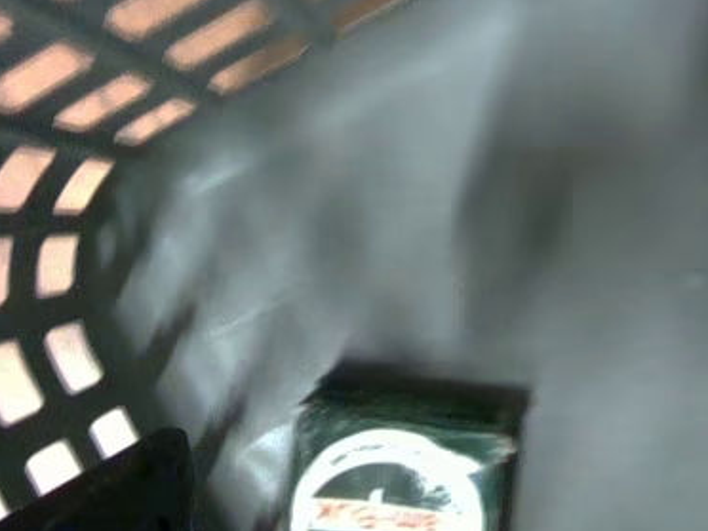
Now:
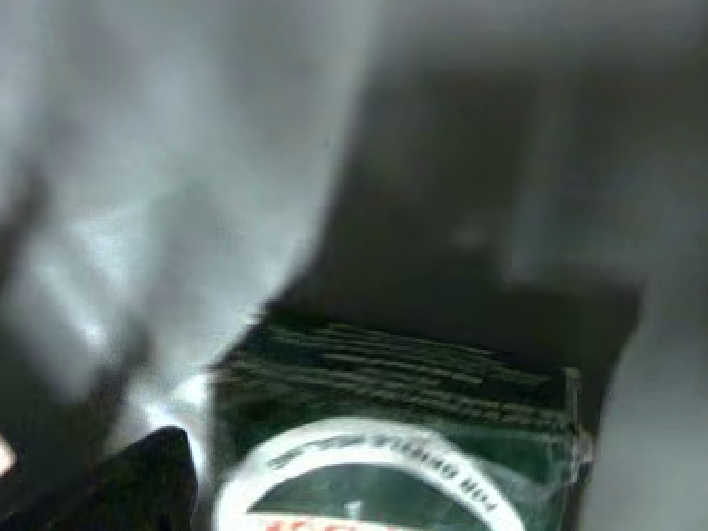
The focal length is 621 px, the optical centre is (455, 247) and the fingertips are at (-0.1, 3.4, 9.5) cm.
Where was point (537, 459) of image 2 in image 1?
[484, 450]
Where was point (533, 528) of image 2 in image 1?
[483, 496]
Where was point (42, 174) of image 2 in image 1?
[193, 303]
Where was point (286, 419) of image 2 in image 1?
[340, 434]
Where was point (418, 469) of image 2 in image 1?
[415, 464]
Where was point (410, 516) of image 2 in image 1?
[409, 498]
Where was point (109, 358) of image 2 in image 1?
[215, 418]
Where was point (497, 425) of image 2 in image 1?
[461, 430]
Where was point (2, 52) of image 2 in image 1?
[186, 237]
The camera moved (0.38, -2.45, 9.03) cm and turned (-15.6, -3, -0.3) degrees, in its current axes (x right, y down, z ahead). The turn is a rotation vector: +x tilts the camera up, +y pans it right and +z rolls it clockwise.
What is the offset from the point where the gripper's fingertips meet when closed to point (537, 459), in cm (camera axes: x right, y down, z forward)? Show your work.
Match in image 1: (484, 450)
Lens distortion: small
Corrected for the turn = (484, 450) rotated by (15.6, 3, 0.3) degrees = (514, 275)
Parallax in y = 275 - 459 = -184 px
Pixels from centre = 275 - 247 = 28 px
Depth = (focal length * move down - pixels from centre * move ahead) / parallax = (621 * (-2.45) - 28 * 9.03) / (-184) = (-1521.45 - 252.84) / (-184) = -1774.29 / (-184) = 9.6 cm
Right of the camera = (x - centre x) * depth / focal length = (537 - 455) * 9.6 / 621 = 1.3 cm
Down from the camera = (y - centre y) * depth / focal length = (459 - 247) * 9.6 / 621 = 3.3 cm
Offset = (right, down, depth) - fingertips = (1.3, 3.3, 9.6) - (-0.1, 3.4, 9.5) = (1.4, -0.1, 0.1) cm
If I closed now, would that point be between the fingertips? yes
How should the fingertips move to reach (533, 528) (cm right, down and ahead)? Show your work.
Match in image 1: (483, 496)
Lens distortion: small
Corrected for the turn = (483, 496) rotated by (15.6, 3, 0.3) degrees = (512, 316)
Parallax in y = 316 - 528 = -212 px
Pixels from centre = 316 - 247 = 69 px
Depth = (focal length * move down - pixels from centre * move ahead) / parallax = (621 * (-2.45) - 69 * 9.03) / (-212) = (-1521.45 - 623.07) / (-212) = -2144.52 / (-212) = 10.1 cm
Right of the camera = (x - centre x) * depth / focal length = (533 - 455) * 10.1 / 621 = 1.3 cm
Down from the camera = (y - centre y) * depth / focal length = (528 - 247) * 10.1 / 621 = 4.6 cm
Offset = (right, down, depth) - fingertips = (1.3, 4.6, 10.1) - (-0.1, 3.4, 9.5) = (1.4, 1.2, 0.6) cm
If I closed now, would that point be between the fingertips? maybe
